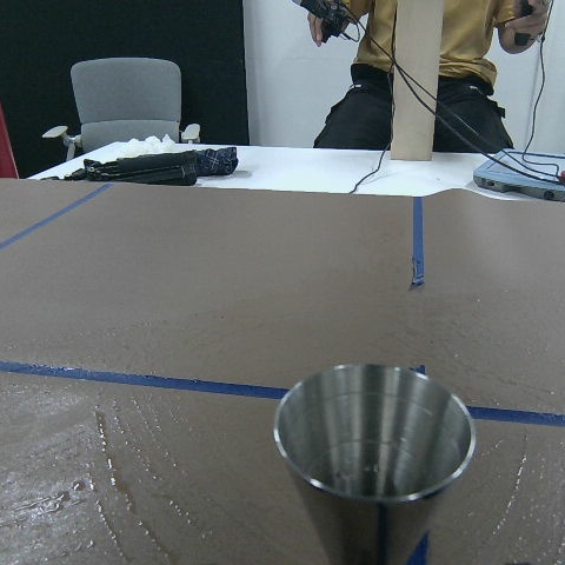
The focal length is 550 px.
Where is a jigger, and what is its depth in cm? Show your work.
Pixel: (374, 440)
Edges: (344, 365), (422, 537)
Size in pixels = sqrt((422 - 344)^2 + (537 - 365)^2) = 189 px
Real size ≈ 4.7 cm
Depth = focal length * real size / size in pixels = 550 * 4.7 / 189 = 13.7 cm
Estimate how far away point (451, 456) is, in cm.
13.5
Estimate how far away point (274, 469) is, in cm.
27.4
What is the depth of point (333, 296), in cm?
44.0
